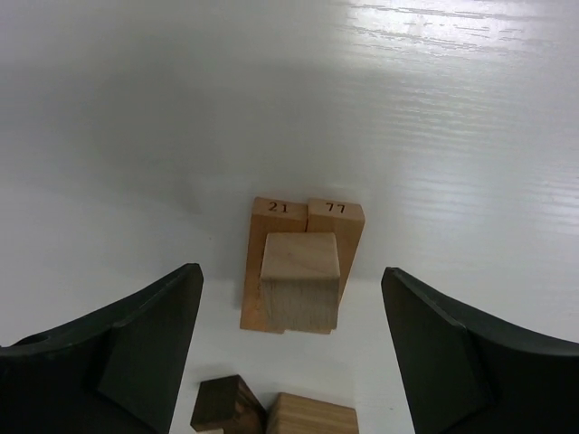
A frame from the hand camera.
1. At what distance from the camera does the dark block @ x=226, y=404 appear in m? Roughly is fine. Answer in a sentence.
The dark block @ x=226, y=404 is at a depth of 0.22 m.
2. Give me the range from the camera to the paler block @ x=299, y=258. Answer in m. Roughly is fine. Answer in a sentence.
The paler block @ x=299, y=258 appears at a camera distance of 0.14 m.
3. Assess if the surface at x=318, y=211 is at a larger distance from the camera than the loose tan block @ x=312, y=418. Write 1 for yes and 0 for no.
0
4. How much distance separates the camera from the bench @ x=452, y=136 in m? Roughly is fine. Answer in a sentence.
The bench @ x=452, y=136 has a depth from the camera of 0.15 m.
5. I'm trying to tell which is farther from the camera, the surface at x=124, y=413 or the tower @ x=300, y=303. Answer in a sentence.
Of the surface at x=124, y=413 and the tower @ x=300, y=303, the camera is farther from the tower @ x=300, y=303.
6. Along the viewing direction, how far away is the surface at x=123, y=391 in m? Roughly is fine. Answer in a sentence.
The surface at x=123, y=391 sits 0.08 m from the camera.
